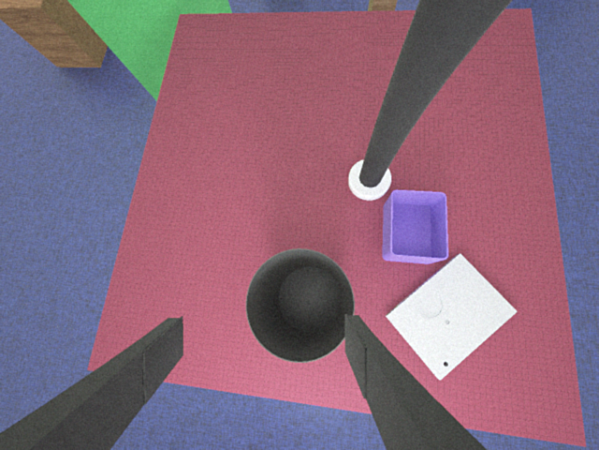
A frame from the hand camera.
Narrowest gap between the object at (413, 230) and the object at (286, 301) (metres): 0.106 m
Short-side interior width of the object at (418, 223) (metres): 0.094 m
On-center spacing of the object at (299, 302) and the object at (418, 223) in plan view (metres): 0.246 m
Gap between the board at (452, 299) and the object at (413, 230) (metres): 0.020 m
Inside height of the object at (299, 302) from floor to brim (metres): 0.224 m
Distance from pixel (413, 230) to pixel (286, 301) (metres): 0.301 m
